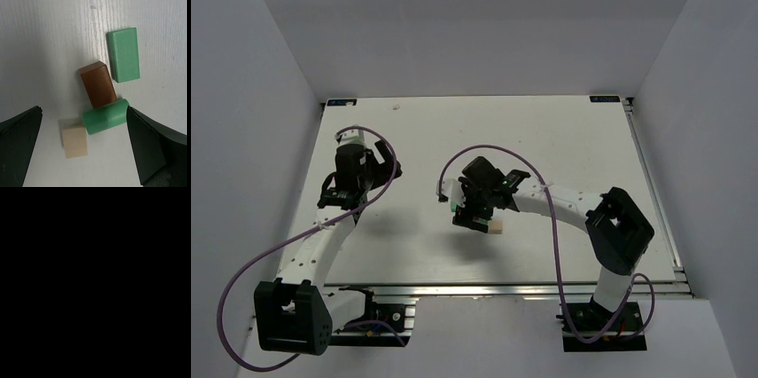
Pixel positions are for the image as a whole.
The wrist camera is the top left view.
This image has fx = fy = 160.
Does the hand's line of travel pass the brown block at (x=98, y=84) at a distance of 0.03 metres or less?

yes

The tan block at (x=74, y=142), left of the hand or right of it?

left

Which way is the flat green block at (x=123, y=54) from the gripper, left or right?

right

tcp to the flat green block at (x=123, y=54) along the approach axis, how far

0.067 metres

The brown block at (x=98, y=84) is how far from the camera?

0.173 metres

